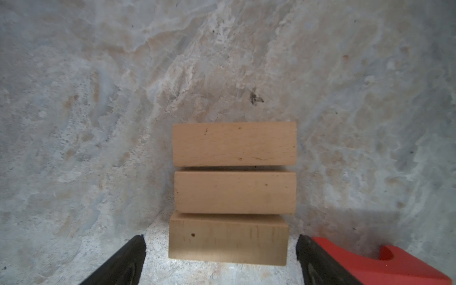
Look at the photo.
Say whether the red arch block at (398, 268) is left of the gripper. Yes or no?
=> No.
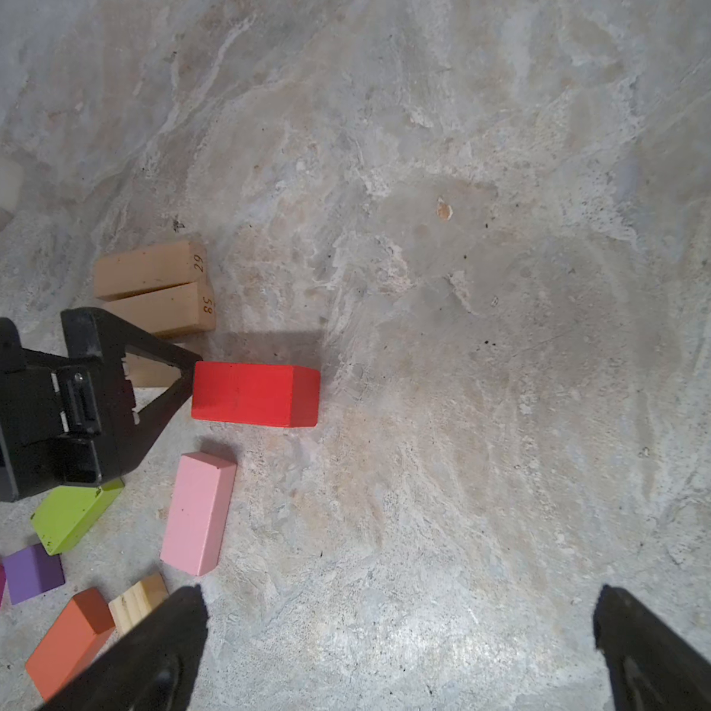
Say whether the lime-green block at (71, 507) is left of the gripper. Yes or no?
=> Yes.
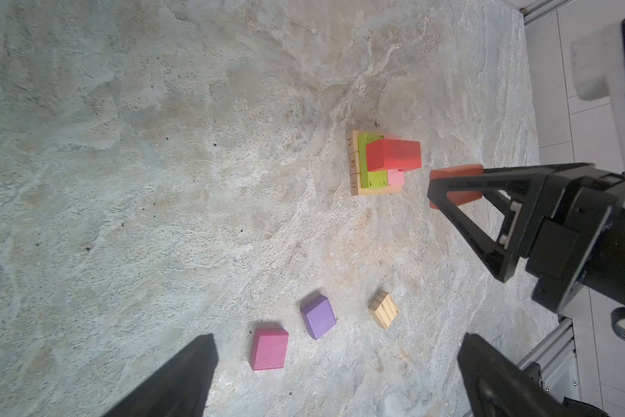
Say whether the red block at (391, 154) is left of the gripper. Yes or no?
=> No.
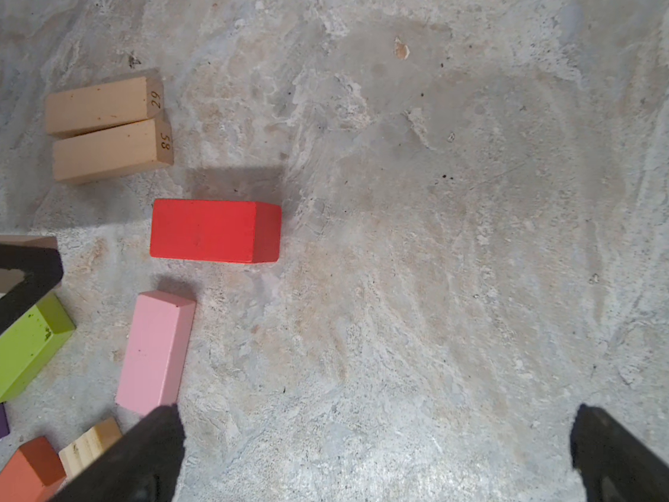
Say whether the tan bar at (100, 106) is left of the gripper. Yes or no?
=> Yes.
